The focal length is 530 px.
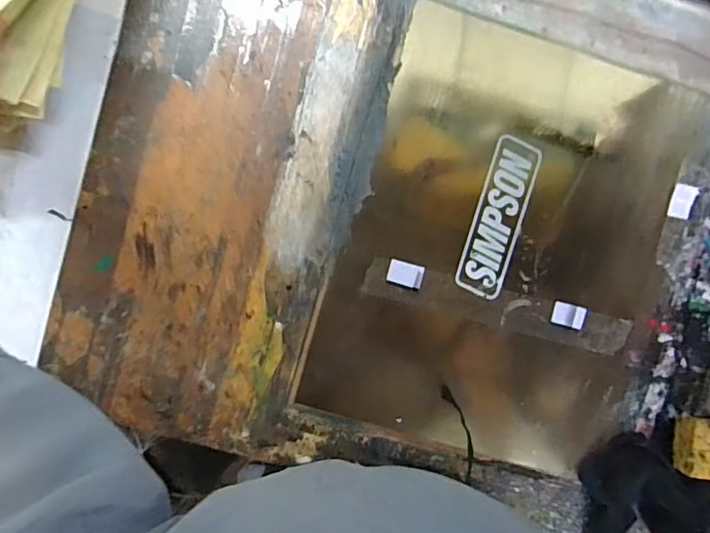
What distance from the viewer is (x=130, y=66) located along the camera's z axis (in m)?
0.67

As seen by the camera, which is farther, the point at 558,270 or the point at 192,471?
the point at 192,471

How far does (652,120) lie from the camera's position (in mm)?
619

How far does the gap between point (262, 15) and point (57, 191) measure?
12.76 inches

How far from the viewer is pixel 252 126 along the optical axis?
668mm

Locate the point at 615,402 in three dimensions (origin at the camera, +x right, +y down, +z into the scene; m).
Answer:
(0.335, 0.175, 0.644)

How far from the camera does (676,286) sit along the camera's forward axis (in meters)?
0.64

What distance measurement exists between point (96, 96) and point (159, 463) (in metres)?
0.85

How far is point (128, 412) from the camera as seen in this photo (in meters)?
0.67

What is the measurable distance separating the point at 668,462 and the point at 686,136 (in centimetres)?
40.3

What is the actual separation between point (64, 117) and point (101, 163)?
0.06 meters

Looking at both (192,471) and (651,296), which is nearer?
(651,296)

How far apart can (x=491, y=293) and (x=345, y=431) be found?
10.02 inches

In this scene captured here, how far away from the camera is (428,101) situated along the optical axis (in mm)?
1338

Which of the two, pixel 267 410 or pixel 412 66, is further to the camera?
pixel 412 66

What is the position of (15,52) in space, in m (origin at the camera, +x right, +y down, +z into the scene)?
(-0.337, -0.212, 0.576)

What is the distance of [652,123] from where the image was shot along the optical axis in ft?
2.03

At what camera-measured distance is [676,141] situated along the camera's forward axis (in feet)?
2.07

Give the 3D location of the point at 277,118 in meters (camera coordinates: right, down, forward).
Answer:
(-0.091, -0.178, 0.666)

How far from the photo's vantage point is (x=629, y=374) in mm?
639

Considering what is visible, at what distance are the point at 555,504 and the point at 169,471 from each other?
92.6 cm
